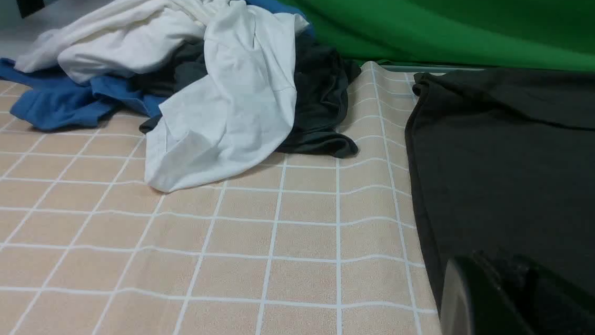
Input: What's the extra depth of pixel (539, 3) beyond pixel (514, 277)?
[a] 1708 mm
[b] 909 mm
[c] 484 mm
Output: [c] 484 mm
